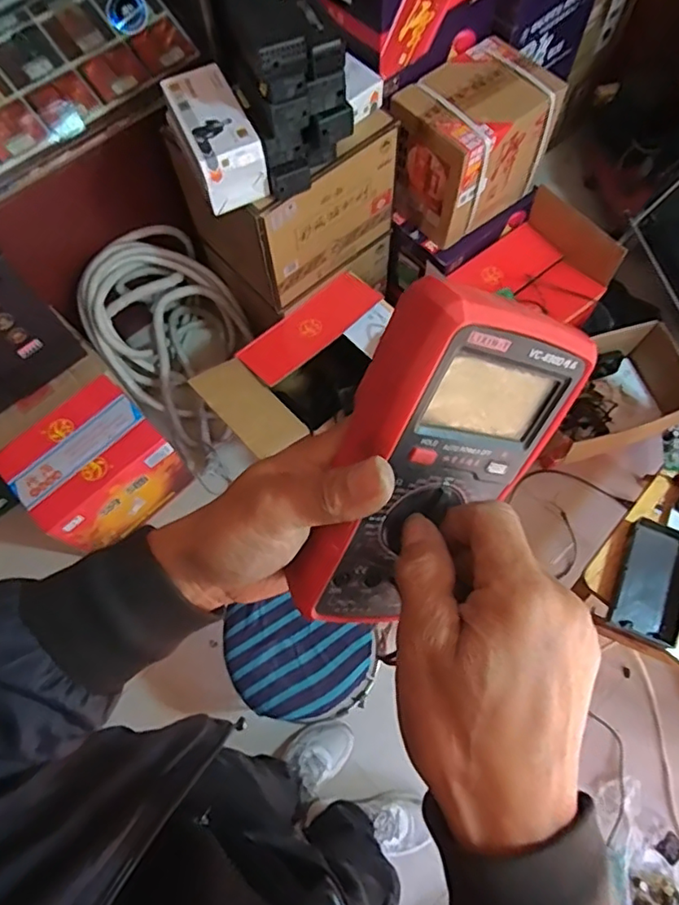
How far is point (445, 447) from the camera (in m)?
0.262
